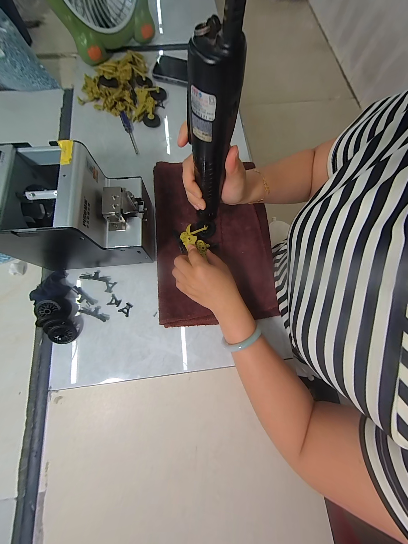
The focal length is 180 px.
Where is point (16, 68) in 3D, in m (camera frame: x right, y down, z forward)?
(-0.431, -0.468, 0.423)

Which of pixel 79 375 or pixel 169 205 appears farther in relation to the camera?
pixel 169 205

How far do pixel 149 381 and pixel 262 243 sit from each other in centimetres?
31.2

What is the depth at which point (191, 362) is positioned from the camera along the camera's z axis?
30.6 centimetres

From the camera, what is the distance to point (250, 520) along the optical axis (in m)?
0.276

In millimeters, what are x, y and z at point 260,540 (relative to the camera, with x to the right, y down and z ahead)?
(81, 385, 263)

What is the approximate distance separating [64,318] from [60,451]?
0.193 m

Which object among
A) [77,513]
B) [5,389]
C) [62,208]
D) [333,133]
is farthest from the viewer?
[333,133]

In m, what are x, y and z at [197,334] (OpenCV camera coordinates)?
(-0.012, 0.109, 0.319)

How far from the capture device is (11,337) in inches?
12.34

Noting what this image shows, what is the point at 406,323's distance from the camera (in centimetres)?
13.8

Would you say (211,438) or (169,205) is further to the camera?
(169,205)

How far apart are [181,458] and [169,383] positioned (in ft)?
0.326

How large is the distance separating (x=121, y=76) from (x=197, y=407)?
2.374ft

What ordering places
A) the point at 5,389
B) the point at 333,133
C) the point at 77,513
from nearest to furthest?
the point at 77,513 → the point at 5,389 → the point at 333,133

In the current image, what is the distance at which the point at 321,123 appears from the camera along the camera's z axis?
5.303ft

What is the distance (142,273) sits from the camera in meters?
0.344

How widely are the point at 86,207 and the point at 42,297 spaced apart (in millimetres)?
197

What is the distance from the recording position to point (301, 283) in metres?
0.242

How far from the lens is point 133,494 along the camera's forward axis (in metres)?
0.259

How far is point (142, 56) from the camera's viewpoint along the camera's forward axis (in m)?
0.484

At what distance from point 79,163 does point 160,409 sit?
0.369 m

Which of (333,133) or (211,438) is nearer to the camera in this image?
(211,438)
